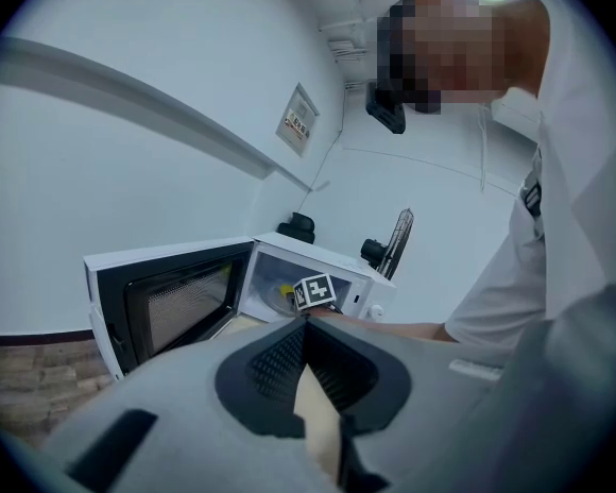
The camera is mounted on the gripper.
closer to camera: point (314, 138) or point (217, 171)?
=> point (217, 171)
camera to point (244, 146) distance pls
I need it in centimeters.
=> 97.5 cm
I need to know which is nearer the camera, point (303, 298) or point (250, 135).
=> point (303, 298)
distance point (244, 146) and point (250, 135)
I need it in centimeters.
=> 9.5 cm
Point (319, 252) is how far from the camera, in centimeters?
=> 57.2 cm
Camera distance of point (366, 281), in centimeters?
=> 43.2 cm
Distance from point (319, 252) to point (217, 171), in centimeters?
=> 95.6 cm
